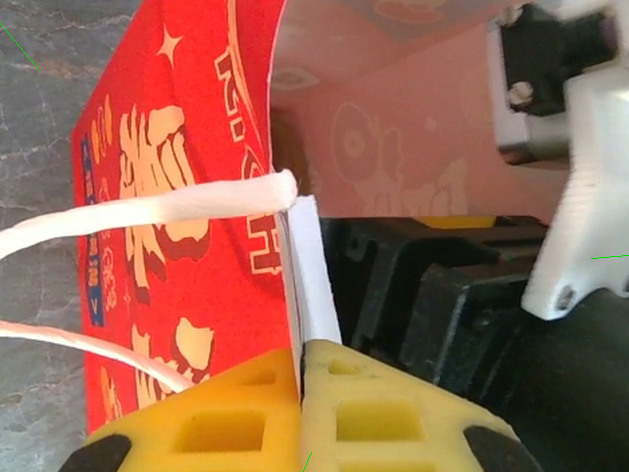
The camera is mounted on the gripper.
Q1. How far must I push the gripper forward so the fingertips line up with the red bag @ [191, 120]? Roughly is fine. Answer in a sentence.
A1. That'd be 55 mm.

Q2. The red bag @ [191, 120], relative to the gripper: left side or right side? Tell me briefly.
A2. Going by the photo, left.

